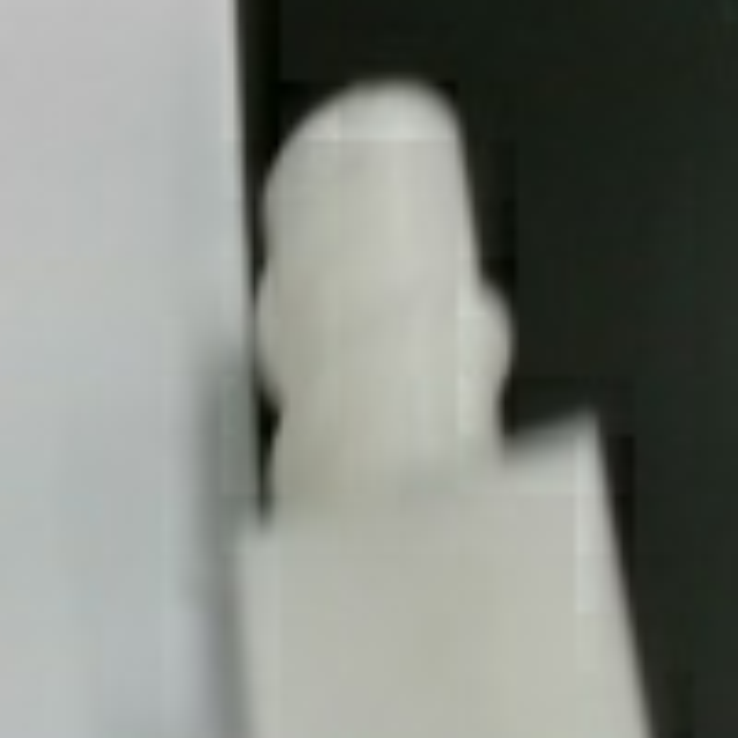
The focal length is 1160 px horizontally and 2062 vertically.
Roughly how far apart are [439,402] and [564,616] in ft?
0.053

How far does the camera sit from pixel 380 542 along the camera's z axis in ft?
0.319

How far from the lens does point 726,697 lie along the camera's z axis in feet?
0.409

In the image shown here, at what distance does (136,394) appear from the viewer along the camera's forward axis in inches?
5.26

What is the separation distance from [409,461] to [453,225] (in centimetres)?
1.6

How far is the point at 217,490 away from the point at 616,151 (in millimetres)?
51

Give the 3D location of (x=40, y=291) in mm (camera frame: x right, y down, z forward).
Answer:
(-39, -5, 137)

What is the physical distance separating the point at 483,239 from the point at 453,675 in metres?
0.048

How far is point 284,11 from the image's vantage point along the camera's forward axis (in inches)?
5.69

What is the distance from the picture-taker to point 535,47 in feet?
0.467

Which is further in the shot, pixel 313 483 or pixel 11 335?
pixel 11 335

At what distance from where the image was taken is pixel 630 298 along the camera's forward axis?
13.5 centimetres

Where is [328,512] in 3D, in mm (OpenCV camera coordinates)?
(-3, 7, 98)

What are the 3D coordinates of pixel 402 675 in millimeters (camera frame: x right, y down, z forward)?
(3, 14, 95)

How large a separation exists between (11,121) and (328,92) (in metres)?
0.039

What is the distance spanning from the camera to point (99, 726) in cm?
12.5

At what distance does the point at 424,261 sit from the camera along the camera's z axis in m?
0.108

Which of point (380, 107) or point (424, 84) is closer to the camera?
point (380, 107)

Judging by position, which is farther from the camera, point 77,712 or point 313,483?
point 77,712

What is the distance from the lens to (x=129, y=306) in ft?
0.447
